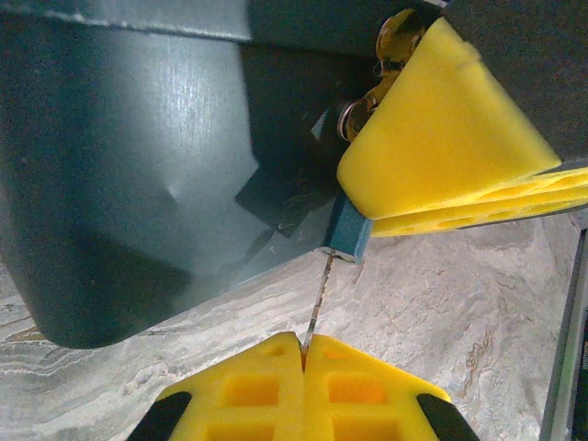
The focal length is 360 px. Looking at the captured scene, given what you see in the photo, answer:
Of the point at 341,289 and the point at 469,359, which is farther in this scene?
the point at 469,359

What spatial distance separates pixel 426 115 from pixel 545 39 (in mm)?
19

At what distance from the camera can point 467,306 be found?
0.294m

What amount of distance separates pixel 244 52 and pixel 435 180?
40mm

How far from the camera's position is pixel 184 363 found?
155mm

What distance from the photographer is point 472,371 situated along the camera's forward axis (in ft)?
0.868

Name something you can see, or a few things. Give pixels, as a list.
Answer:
- key [321,296]
- padlock [347,231]

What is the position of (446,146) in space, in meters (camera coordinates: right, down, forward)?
(0.026, -0.013, 0.062)

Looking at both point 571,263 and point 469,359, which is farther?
point 571,263

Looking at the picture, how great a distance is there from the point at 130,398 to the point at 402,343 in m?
0.167

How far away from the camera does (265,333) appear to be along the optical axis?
182mm

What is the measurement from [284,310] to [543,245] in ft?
1.316

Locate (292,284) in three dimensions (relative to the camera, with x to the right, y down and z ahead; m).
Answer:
(0.000, 0.036, 0.204)

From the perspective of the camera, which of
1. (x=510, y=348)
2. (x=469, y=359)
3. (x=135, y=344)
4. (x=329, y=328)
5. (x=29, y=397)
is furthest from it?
(x=510, y=348)

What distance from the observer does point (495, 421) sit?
0.257 m

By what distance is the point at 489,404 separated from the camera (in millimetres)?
261

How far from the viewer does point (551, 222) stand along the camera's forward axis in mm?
491

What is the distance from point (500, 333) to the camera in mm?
306
